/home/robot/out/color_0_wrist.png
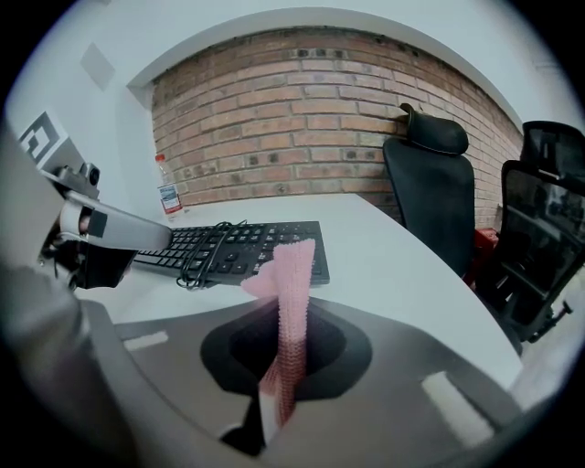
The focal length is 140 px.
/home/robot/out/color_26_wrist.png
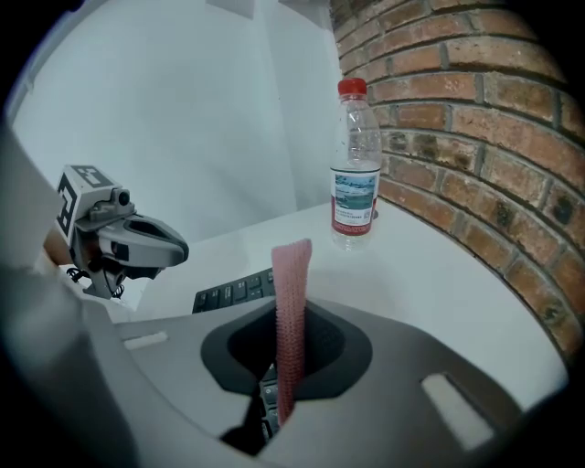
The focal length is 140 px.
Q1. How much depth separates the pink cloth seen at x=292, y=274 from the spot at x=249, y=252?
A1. The range offset of the spot at x=249, y=252 beyond the pink cloth seen at x=292, y=274 is 164 mm.

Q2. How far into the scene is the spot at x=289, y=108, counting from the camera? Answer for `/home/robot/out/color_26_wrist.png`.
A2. The distance between the lens and the spot at x=289, y=108 is 315 mm.

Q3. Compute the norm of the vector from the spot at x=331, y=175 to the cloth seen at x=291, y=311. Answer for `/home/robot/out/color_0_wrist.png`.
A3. The distance from the spot at x=331, y=175 to the cloth seen at x=291, y=311 is 512 mm.

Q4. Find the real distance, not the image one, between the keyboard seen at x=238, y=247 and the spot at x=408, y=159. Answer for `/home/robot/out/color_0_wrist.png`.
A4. The 3D distance between the keyboard seen at x=238, y=247 and the spot at x=408, y=159 comes to 504 mm.

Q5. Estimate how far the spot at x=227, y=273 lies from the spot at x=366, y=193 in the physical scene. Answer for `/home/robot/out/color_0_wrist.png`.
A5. The distance of the spot at x=366, y=193 from the spot at x=227, y=273 is about 563 mm.

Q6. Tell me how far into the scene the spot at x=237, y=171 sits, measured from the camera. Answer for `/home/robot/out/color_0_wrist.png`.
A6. The distance between the lens and the spot at x=237, y=171 is 505 mm.

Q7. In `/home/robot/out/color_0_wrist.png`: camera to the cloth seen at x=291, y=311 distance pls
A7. The cloth seen at x=291, y=311 is at a depth of 78 mm.

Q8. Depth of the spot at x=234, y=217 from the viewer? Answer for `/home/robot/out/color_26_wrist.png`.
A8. Relative to the camera, the spot at x=234, y=217 sits at a depth of 449 mm.

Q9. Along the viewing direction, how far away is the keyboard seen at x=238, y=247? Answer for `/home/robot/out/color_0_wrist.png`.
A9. The camera is separated from the keyboard seen at x=238, y=247 by 184 mm.

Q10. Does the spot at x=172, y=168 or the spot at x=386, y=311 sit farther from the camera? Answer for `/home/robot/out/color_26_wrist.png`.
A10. Between the spot at x=172, y=168 and the spot at x=386, y=311, the more distant from the lens is the spot at x=172, y=168.

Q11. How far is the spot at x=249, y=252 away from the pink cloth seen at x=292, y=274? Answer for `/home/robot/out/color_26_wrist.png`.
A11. The actual distance between the spot at x=249, y=252 and the pink cloth seen at x=292, y=274 is close to 184 mm.

